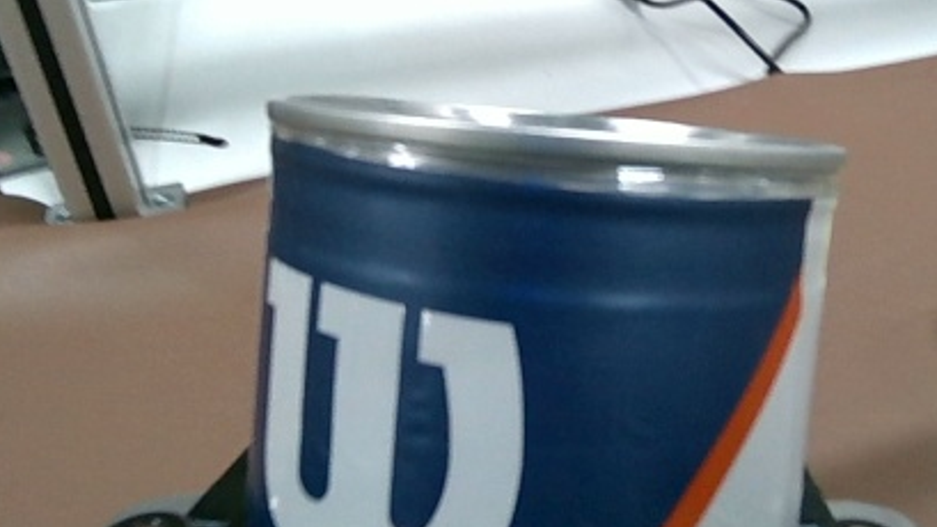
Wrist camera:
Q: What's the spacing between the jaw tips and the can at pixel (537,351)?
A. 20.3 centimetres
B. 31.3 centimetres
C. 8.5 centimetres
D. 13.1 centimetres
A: C.
